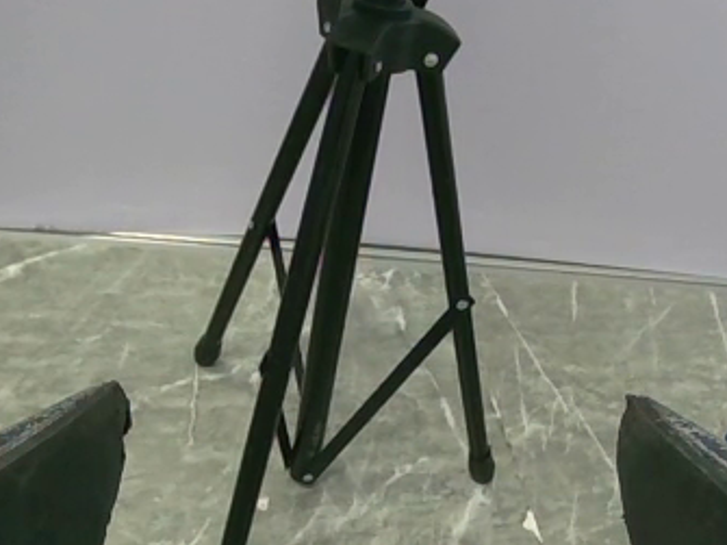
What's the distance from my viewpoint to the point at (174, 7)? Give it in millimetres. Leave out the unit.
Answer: 648
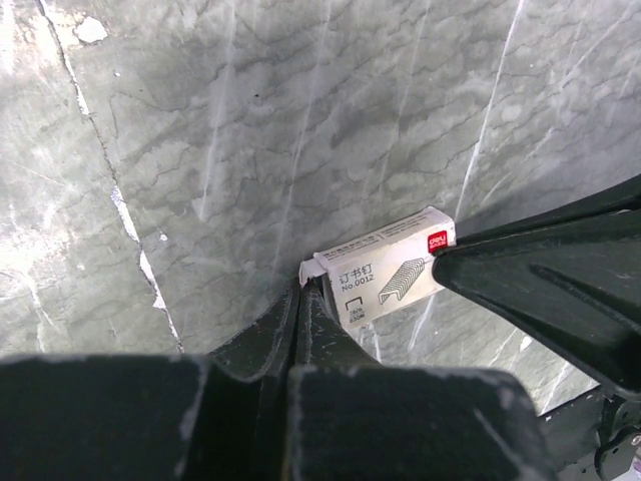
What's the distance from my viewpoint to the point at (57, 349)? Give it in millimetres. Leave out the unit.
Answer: 130
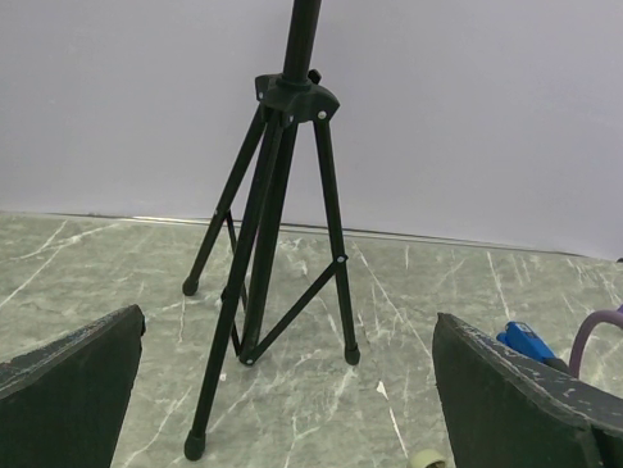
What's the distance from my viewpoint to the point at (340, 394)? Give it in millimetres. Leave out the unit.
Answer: 539
